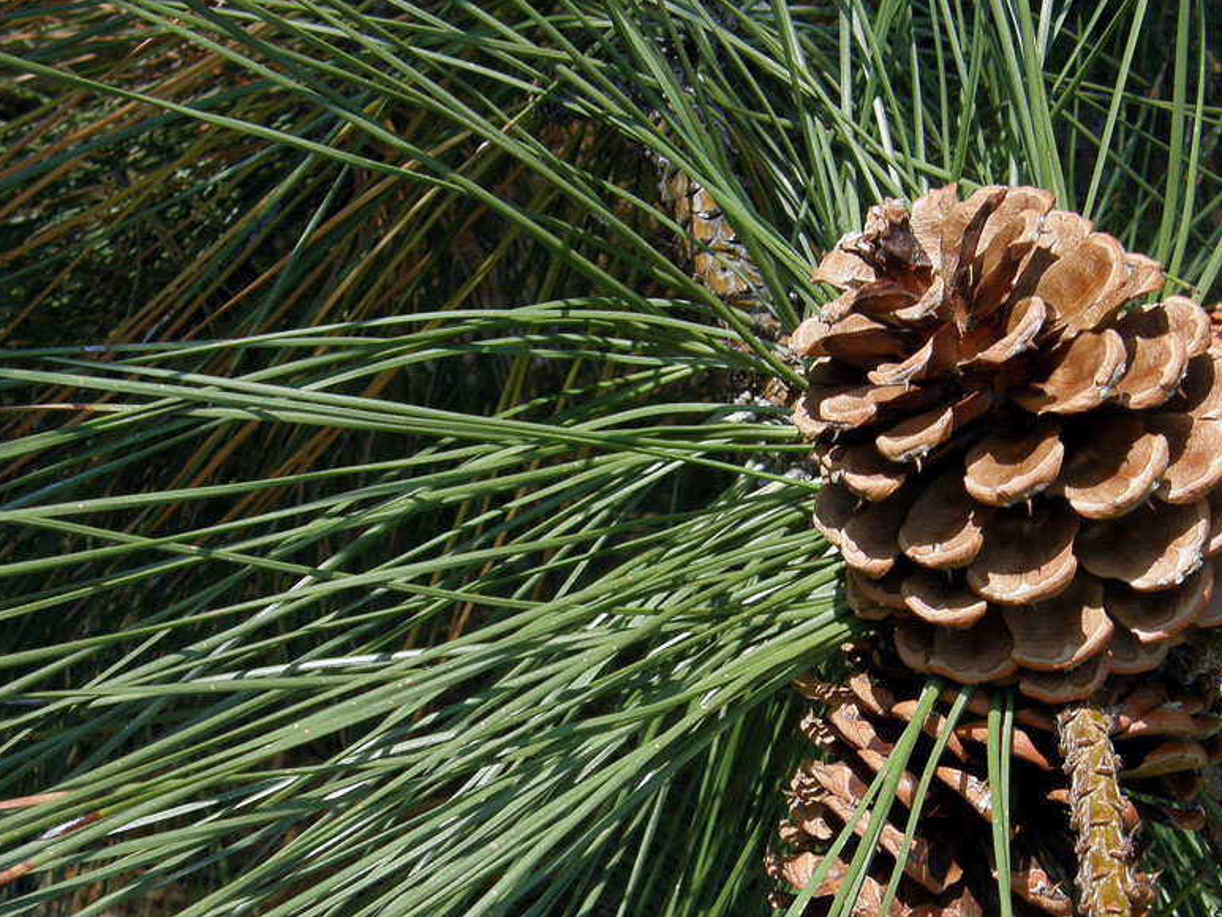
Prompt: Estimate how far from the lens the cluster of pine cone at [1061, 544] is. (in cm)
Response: I'd say 27.6 cm.

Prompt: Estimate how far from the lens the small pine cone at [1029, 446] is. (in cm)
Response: I'd say 27.6 cm.

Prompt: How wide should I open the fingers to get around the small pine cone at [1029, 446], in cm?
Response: Looks like 8.6 cm.

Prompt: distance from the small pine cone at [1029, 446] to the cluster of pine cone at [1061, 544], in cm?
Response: Around 1.7 cm, point to point.

